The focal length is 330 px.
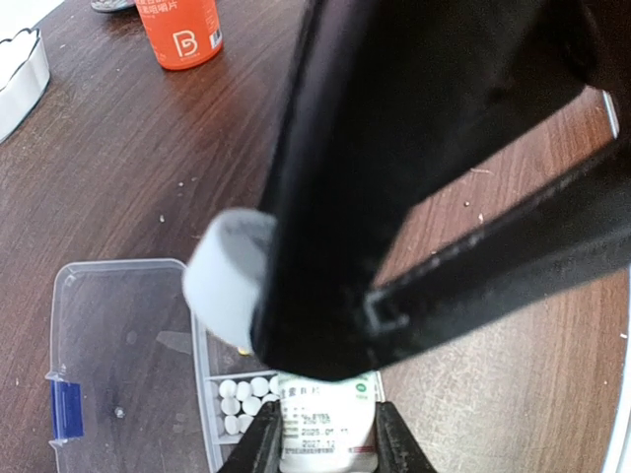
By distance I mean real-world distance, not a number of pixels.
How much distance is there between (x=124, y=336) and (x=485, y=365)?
169 millimetres

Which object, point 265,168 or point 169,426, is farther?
point 265,168

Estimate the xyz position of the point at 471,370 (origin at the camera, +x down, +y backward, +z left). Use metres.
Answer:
(0.056, -0.133, -0.067)

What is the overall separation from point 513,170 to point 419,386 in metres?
0.138

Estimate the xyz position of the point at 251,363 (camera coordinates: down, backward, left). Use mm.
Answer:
(49, -131, 30)

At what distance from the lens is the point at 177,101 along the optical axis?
0.191 meters

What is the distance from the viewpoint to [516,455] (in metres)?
0.117

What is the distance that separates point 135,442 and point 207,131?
17.0 centimetres

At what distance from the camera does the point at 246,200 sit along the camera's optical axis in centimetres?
16.3

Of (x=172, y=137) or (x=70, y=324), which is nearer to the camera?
(x=70, y=324)

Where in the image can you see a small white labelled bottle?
[326,415]

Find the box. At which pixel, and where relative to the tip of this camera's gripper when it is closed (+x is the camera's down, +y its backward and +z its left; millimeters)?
(118, 355), offset (-2, -37, 98)

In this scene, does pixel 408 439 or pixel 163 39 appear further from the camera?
pixel 163 39

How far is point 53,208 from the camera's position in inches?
6.27

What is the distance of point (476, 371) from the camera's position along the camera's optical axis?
0.133 m

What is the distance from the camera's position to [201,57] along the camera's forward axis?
7.84 inches

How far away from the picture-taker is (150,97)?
0.194m

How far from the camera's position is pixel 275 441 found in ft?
0.252

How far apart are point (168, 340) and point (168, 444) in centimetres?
4.8
